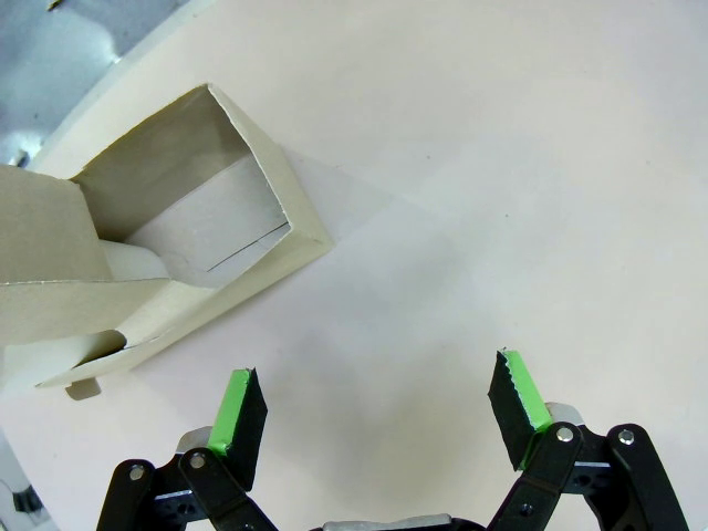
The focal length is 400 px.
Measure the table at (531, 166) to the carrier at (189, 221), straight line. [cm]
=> 23.0 centimeters
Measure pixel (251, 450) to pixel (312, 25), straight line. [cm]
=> 27.9 centimeters
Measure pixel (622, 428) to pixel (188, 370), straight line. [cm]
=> 25.3 centimeters
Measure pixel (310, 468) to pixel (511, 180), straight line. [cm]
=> 22.3 centimeters
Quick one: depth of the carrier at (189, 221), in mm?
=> 261 millimeters
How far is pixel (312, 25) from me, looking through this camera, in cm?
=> 25.8 centimeters
